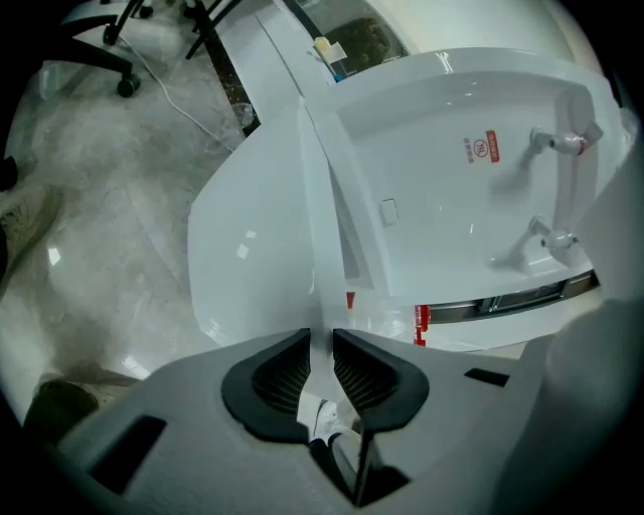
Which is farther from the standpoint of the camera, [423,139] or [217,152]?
[217,152]

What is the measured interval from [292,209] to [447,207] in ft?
0.567

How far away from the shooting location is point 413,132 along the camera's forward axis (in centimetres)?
11.5

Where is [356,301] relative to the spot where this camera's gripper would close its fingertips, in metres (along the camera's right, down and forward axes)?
(0.115, 0.112, 0.416)

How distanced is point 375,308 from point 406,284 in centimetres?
31.6

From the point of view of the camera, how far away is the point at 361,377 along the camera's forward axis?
0.070 metres

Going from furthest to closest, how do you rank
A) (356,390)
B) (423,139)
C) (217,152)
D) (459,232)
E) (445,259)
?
(217,152) > (445,259) > (459,232) > (423,139) > (356,390)

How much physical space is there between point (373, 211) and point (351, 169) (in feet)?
0.186

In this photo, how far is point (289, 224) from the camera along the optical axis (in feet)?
0.381

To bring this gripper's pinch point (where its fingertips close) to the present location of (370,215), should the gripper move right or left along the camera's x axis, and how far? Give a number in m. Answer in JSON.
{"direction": "right", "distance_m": 0.045}

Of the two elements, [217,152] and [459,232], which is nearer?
[459,232]

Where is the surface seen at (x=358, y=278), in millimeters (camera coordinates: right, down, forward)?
(66, 41, 269)

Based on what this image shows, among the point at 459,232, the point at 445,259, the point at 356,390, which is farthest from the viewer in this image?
the point at 445,259

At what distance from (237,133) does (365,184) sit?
490 mm

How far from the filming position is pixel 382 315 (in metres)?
0.473

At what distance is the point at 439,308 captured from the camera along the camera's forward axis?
1.048m

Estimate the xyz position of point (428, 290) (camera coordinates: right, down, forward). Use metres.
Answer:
(0.154, 0.051, 0.193)

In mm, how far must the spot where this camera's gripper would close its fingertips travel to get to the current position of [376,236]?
112

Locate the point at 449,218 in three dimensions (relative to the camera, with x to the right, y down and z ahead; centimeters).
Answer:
(15.2, -4.4, 14.9)

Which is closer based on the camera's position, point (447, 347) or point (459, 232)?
point (459, 232)

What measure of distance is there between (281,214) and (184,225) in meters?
0.366

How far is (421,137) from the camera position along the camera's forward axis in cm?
11.5

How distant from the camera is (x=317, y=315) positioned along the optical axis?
10.6 cm

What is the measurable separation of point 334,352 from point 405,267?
16.5cm

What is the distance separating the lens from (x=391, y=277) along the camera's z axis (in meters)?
0.216

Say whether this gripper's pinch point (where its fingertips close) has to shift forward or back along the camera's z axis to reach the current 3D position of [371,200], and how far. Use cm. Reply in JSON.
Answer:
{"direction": "forward", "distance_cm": 5.7}

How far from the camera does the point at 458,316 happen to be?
3.004 ft
